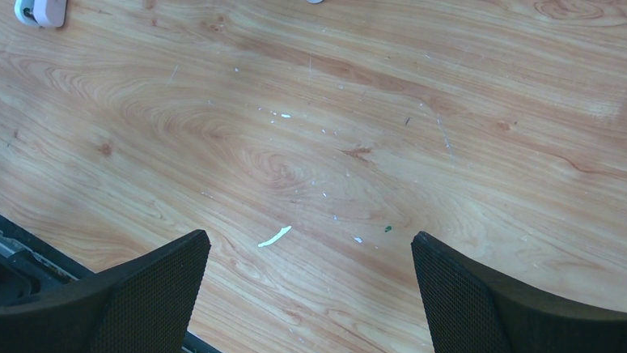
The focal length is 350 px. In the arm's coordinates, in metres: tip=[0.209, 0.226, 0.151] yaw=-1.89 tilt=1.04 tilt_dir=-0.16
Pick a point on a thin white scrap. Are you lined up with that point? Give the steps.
Thin white scrap: at (269, 242)
Going straight down, the gripper lands at: (361, 242)
Gap right in the picture ≈ -0.079 m
Gap up in the picture ≈ -0.001 m
Picture right, in the arm's axes = (cos(yaw), sin(yaw)) = (cos(-1.89), sin(-1.89)) = (-0.314, -0.949)
Picture up, in the arm's axes = (-sin(yaw), cos(yaw)) = (0.949, -0.314)
Move = gap right * picture right + gap up * picture up = -0.079 * (-0.314, -0.949) + (-0.001) * (0.949, -0.314) = (0.024, 0.075) m
Target = tip + move = (0.209, 0.226) + (0.024, 0.075) = (0.233, 0.301) m
Distance to move = sqrt(0.024^2 + 0.075^2) = 0.079 m
Lined up (within 0.02 m)? 0.079 >= 0.02, so no
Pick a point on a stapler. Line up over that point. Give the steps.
Stapler: at (36, 16)
Going straight down, the gripper lands at: (361, 242)
Gap right in the picture ≈ -0.343 m
Gap up in the picture ≈ 0.241 m
Picture right, in the arm's axes = (cos(yaw), sin(yaw)) = (cos(-1.89), sin(-1.89)) = (-0.314, -0.949)
Picture up, in the arm's axes = (-sin(yaw), cos(yaw)) = (0.949, -0.314)
Move = gap right * picture right + gap up * picture up = -0.343 * (-0.314, -0.949) + 0.241 * (0.949, -0.314) = (0.336, 0.250) m
Target = tip + move = (0.209, 0.226) + (0.336, 0.250) = (0.545, 0.476) m
Distance to move = sqrt(0.336^2 + 0.250^2) = 0.419 m
Lined up before moving (within 0.02 m)? 0.419 >= 0.02, so no
